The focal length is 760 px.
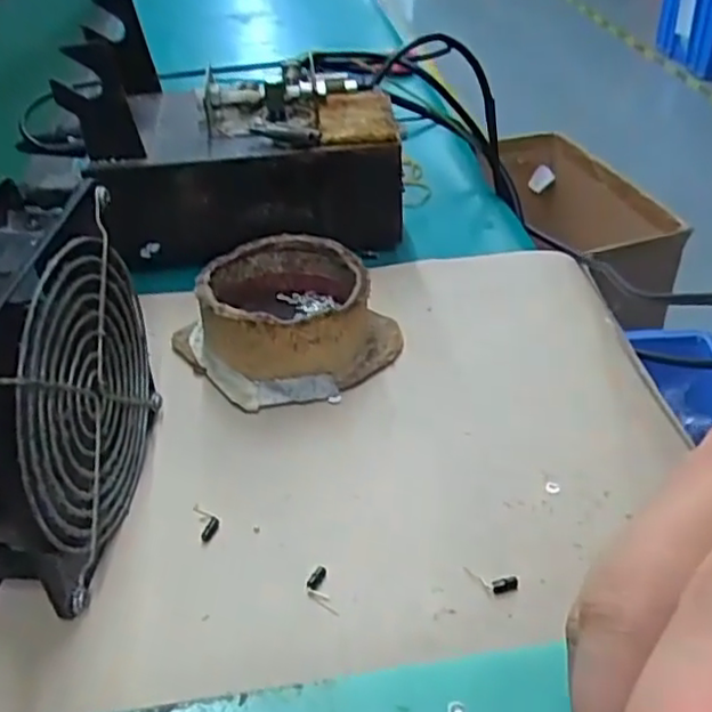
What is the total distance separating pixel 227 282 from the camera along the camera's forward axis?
0.404 metres

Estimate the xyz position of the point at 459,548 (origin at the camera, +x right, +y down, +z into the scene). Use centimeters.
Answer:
(4.0, 7.4, 29.3)

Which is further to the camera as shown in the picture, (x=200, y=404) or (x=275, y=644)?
(x=200, y=404)

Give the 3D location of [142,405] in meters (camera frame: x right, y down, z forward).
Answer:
(-0.092, 0.021, 0.324)

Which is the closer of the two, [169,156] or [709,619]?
[709,619]

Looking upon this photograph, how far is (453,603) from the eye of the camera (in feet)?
0.894

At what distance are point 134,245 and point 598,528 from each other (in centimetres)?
30.1

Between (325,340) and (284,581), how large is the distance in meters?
0.116

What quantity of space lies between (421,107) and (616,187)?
97.0 cm

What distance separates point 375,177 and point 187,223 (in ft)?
0.371

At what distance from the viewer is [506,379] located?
1.220ft

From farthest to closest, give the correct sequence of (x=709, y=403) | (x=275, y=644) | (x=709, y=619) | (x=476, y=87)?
(x=709, y=403) → (x=476, y=87) → (x=275, y=644) → (x=709, y=619)

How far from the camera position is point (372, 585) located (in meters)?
0.278

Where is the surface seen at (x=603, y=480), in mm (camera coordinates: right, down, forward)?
(102, 52, 313)

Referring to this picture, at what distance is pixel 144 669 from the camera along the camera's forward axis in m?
0.264

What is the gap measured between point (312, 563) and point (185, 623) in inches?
1.99

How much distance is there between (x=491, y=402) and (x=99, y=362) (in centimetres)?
17.9

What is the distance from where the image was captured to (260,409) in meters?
0.356

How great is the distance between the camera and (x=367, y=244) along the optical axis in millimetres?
457

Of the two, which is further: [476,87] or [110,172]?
[476,87]

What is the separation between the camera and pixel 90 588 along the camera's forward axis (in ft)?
0.926

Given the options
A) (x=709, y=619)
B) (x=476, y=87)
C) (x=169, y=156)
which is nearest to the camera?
(x=709, y=619)

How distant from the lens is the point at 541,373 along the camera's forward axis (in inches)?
14.70
